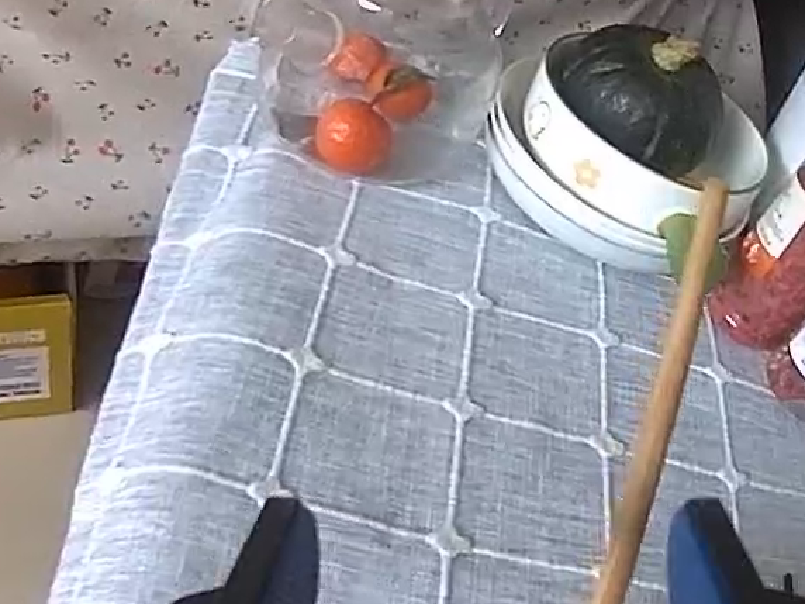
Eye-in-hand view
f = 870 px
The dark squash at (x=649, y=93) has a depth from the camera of 45.8 cm.
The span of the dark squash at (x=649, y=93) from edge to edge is 10.5 cm.
